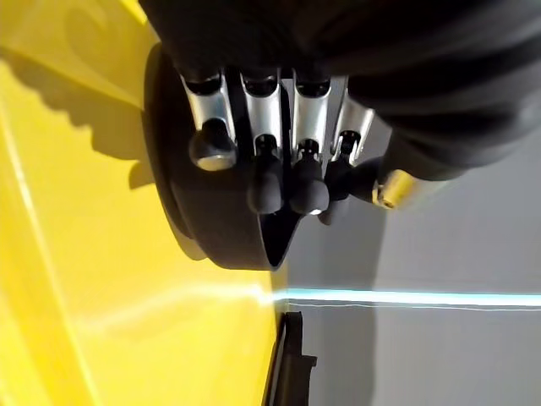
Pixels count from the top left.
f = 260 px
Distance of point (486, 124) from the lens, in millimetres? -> Approximately 49 millimetres
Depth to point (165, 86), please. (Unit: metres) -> Approximately 0.121 metres
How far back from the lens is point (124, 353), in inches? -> Approximately 4.0 inches
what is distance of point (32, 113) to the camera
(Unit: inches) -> Approximately 2.7 inches
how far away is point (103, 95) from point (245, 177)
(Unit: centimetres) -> Approximately 5.8 centimetres
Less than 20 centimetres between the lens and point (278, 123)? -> Yes
